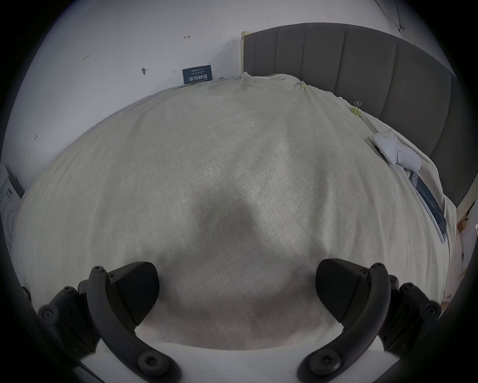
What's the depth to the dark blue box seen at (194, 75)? 63cm
